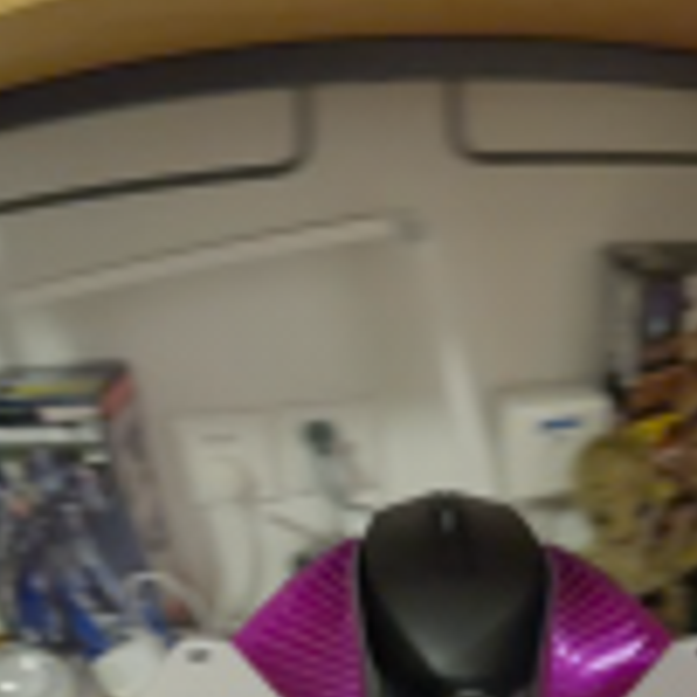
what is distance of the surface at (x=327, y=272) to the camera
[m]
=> 0.488
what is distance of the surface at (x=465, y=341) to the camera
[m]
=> 0.509
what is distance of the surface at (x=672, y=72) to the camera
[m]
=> 0.318
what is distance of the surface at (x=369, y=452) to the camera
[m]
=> 0.533
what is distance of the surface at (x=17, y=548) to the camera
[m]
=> 0.473
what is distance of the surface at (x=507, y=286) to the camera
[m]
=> 0.495
